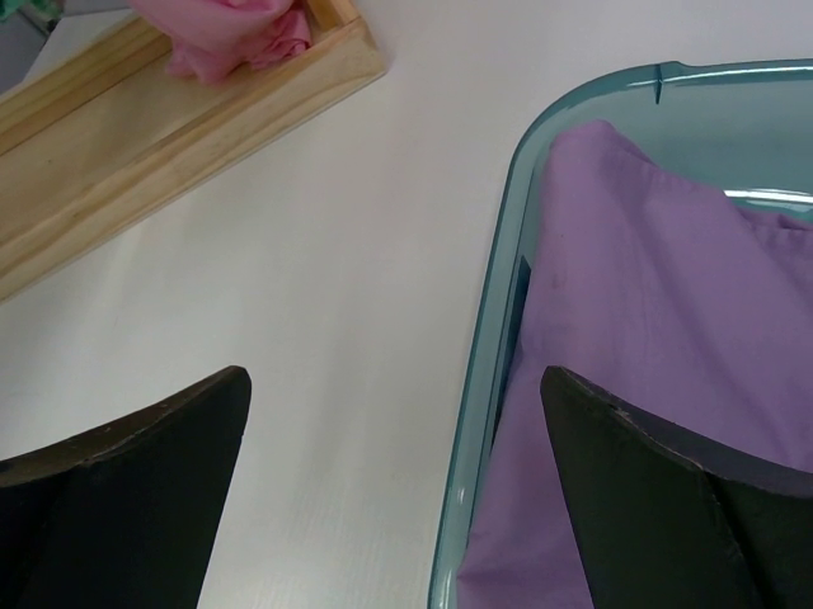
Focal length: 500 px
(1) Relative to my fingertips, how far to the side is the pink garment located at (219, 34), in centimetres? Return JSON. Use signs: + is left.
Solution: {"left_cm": 14.9}
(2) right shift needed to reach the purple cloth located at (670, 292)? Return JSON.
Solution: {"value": true}
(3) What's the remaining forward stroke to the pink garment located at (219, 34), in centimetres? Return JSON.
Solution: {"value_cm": 35.3}
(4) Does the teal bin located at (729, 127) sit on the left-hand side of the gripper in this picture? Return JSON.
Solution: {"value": false}
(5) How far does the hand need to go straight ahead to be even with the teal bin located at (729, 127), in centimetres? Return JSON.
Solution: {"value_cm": 17.8}
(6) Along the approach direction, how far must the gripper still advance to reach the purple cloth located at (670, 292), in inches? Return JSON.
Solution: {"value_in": 2.9}
